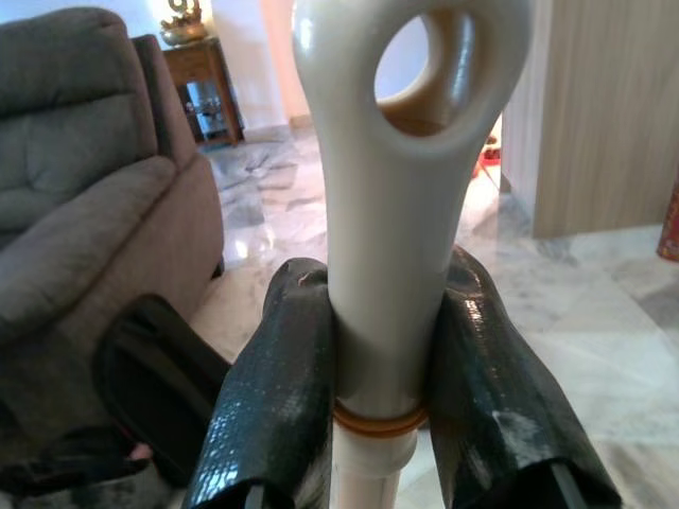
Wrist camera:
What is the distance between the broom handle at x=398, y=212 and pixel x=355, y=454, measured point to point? 62 millimeters
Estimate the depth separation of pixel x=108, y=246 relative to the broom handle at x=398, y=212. 822 millimeters
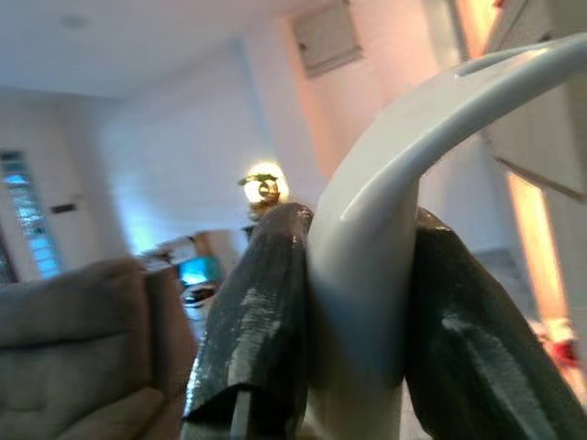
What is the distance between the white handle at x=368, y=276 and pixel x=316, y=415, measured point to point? 34 millimeters
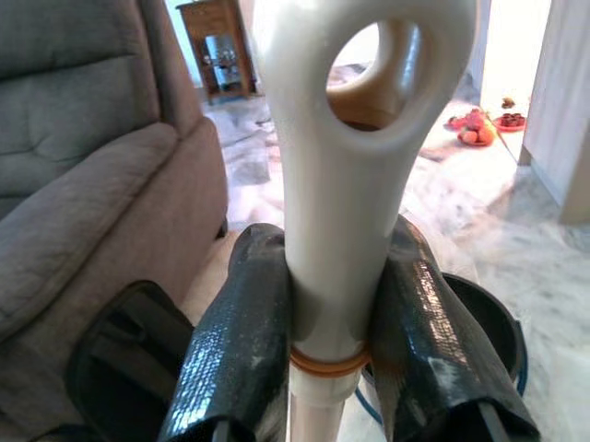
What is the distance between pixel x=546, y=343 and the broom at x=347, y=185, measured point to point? 1045 millimeters
